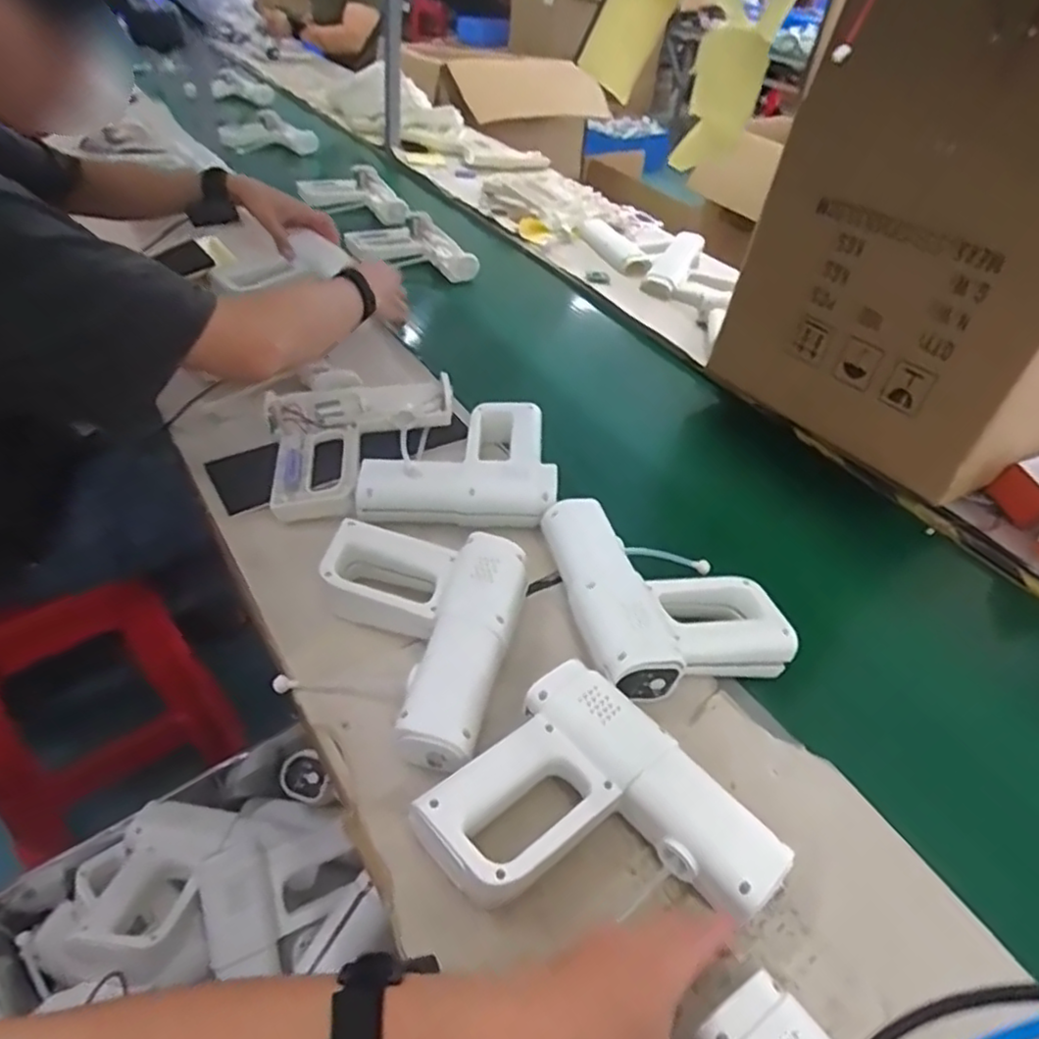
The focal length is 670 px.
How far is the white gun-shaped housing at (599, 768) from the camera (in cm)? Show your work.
Edge pixels: (528, 689), (761, 910)
Real size: about 22.3 cm
Apparent size = sqrt((761 - 528)^2 + (910 - 689)^2) = 321 px
Depth = focal length * real size / apparent size = 670 * 22.3 / 321 = 46.5 cm
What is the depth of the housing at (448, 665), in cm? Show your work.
Edge pixels: (423, 540), (423, 767)
Real size: about 19.8 cm
Apparent size = 767 - 540 = 227 px
Depth = focal length * real size / apparent size = 670 * 19.8 / 227 = 58.4 cm
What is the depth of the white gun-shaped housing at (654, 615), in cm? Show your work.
Edge pixels: (541, 519), (798, 650)
Real size: about 27.9 cm
Apparent size = sqrt((798 - 541)^2 + (650 - 519)^2) = 288 px
Depth = focal length * real size / apparent size = 670 * 27.9 / 288 = 64.9 cm
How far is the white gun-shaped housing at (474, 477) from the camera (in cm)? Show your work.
Edge pixels: (358, 475), (558, 475)
Real size: about 22.6 cm
Apparent size = 558 - 358 = 200 px
Depth = focal length * real size / apparent size = 670 * 22.6 / 200 = 75.7 cm
